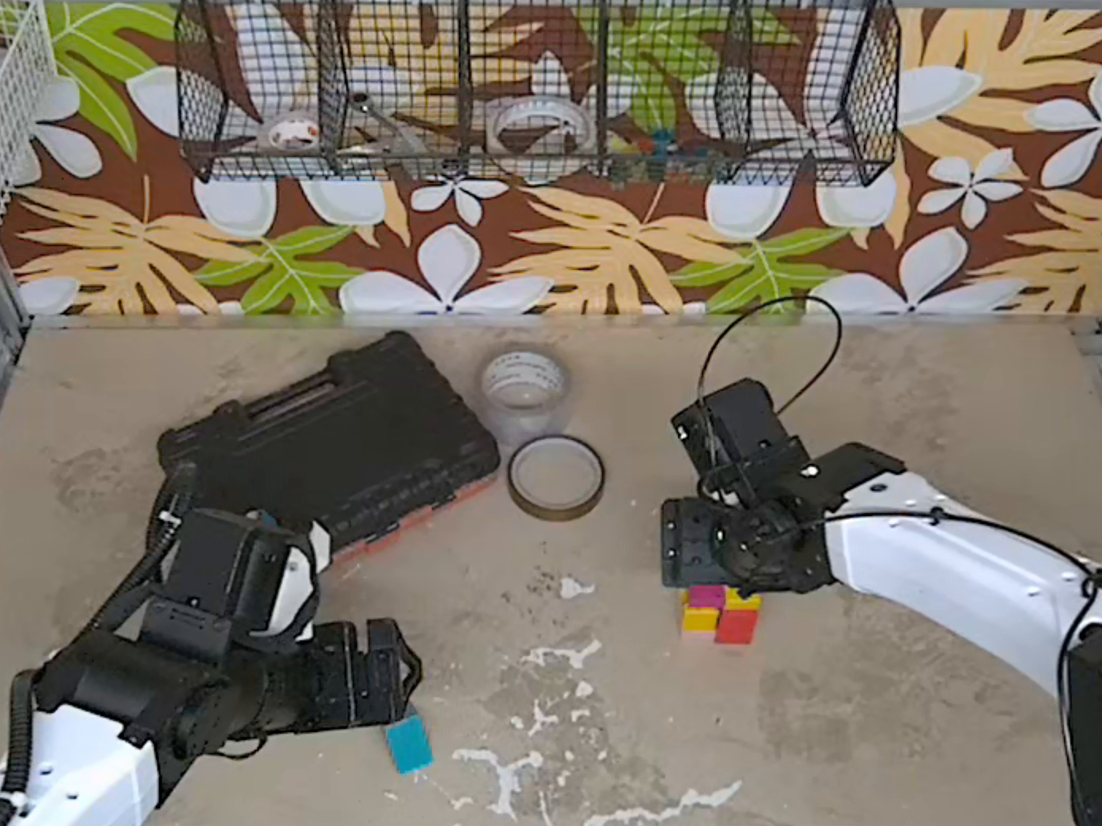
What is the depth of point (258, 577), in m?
0.650
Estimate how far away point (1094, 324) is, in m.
1.265
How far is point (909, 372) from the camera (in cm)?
119.3
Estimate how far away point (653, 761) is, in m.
0.928
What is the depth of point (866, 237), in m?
1.189
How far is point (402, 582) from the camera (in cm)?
103.6
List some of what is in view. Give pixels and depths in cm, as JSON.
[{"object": "metal jar lid ring", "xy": [547, 467], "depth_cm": 110.5}]
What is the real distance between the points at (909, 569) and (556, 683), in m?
0.409
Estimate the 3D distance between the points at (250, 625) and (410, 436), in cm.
43.4
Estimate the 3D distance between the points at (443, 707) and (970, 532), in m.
0.484
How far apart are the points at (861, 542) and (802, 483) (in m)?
0.060
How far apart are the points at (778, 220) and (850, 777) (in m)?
0.547
